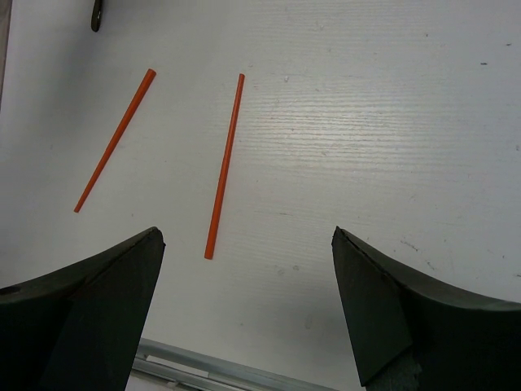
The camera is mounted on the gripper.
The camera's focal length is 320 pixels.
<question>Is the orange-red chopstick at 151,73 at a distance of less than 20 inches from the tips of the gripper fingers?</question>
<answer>yes</answer>
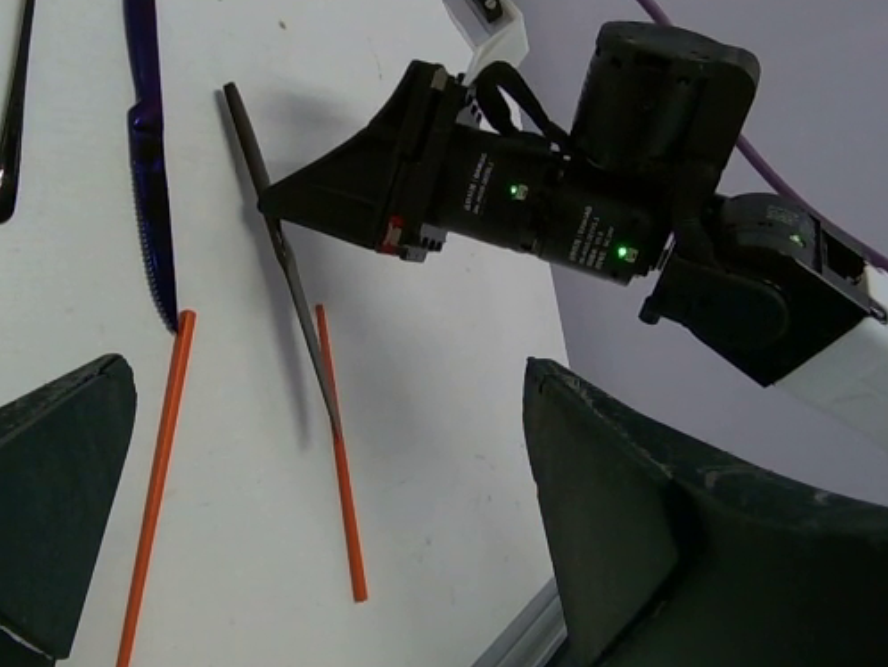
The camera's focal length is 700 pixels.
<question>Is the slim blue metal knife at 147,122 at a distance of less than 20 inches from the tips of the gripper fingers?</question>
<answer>yes</answer>
